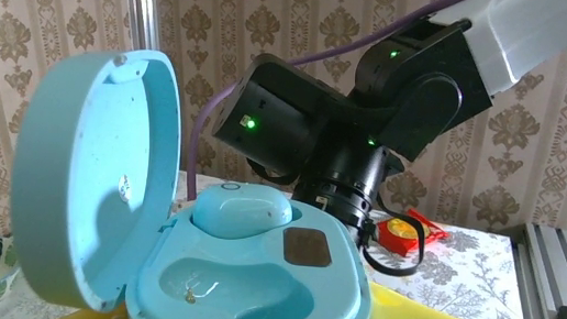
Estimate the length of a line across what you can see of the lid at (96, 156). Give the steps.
True size ≈ 3.6 cm
Endpoints: (81, 307), (107, 53)
Size in the image = √((107 − 81)² + (307 − 53)²) = 255 px
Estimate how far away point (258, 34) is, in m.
0.79
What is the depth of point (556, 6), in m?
0.26
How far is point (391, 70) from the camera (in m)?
0.27
